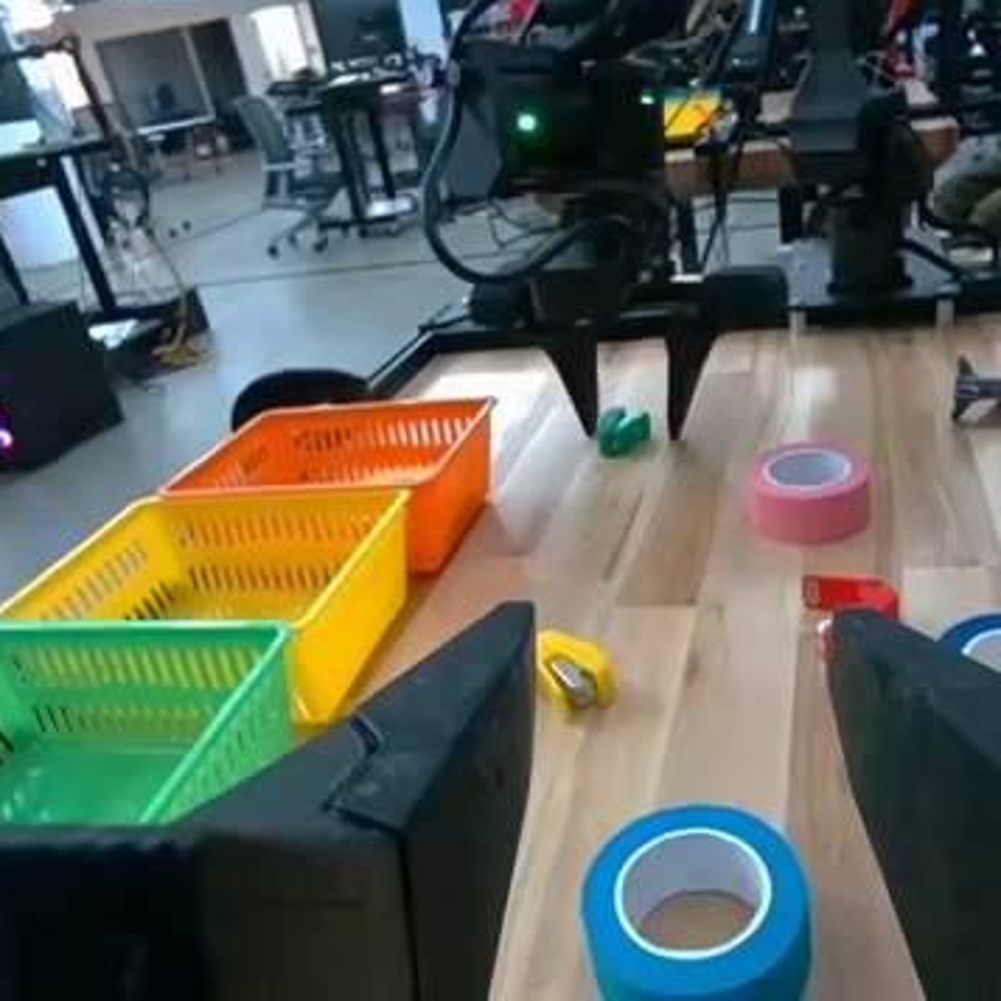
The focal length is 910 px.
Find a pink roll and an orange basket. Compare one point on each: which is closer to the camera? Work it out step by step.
Pink roll: pixel (811, 480), depth ≈ 46.4 cm
Orange basket: pixel (382, 444), depth ≈ 54.0 cm
Comparison: 46.4 < 54.0
Answer: pink roll
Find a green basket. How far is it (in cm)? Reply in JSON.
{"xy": [71, 722], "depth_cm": 37.0}
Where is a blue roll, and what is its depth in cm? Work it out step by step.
Pixel: (693, 848)
Opposite edges: (581, 902), (806, 902)
Span in pixels = 806 - 581 = 225 px
True span ≈ 6.0 cm
Distance = focal length × true span / span in pixels = 910 × 6.0 / 225 = 24.3 cm
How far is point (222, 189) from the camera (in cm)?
536.9
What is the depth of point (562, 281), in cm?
47.1
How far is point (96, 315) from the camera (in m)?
4.168
